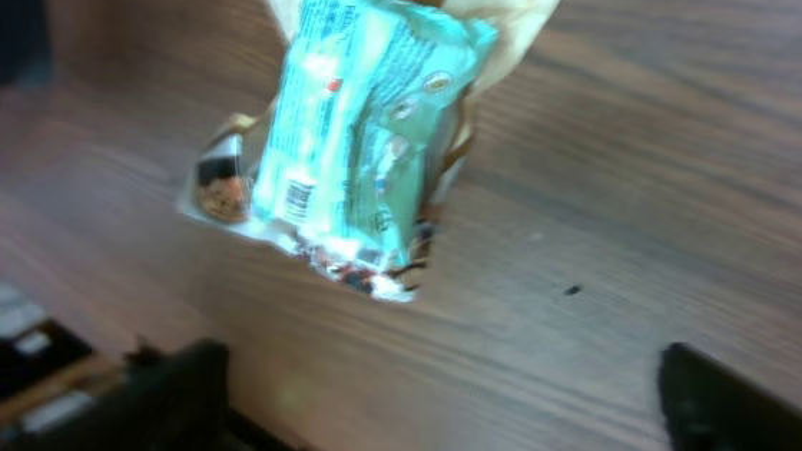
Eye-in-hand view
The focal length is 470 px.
<question>Side offset from my fingertips to the barcode seen at [297, 189]? A rough figure will do. Reply in plain English.</question>
<answer>Should be 3 inches to the left.</answer>
<question>How far do the fingertips need to slide left or right to match up with the green packet seen at [383, 65]? A rough figure will do. Reply in plain English.</question>
<answer>Should be 1 inch to the left.</answer>
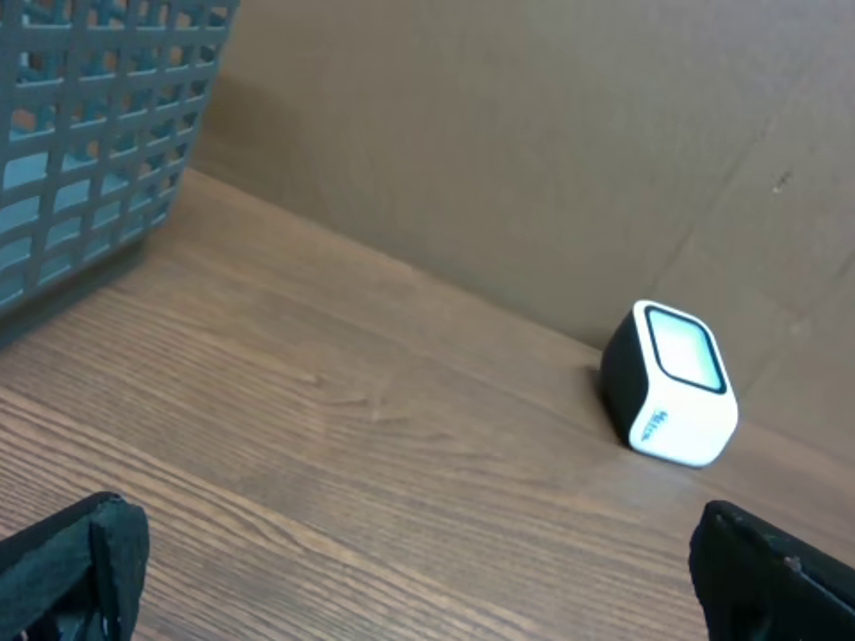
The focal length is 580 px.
<question>Side offset from my fingertips to the basket seen at [25, 100]? A rough figure will do. Reply in plain English.</question>
<answer>Should be 6 inches to the left.</answer>
<question>How far do the fingertips need to slide left or right to match up with the white barcode scanner seen at [663, 381]? A rough figure will do. Reply in plain English.</question>
<answer>Should be 8 inches to the right.</answer>
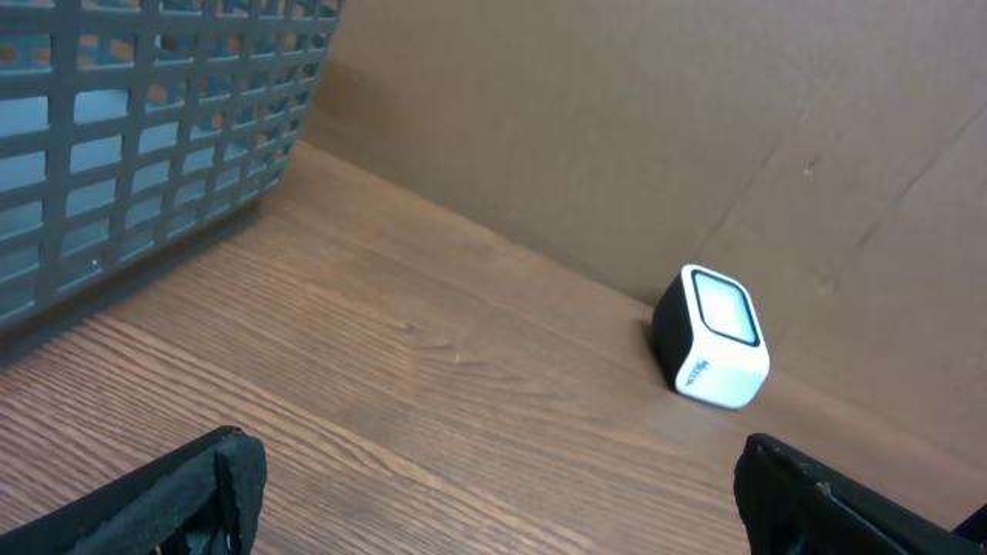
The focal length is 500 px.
<question>Side offset from my fingertips to the white barcode scanner seen at [711, 347]? A rough figure will do. Reply in plain English.</question>
<answer>Should be 8 inches to the right.</answer>
<question>How far do the fingertips need to slide left or right to match up with the basket seen at [159, 87]? A rough figure will do. Reply in plain English.</question>
<answer>Should be 6 inches to the left.</answer>
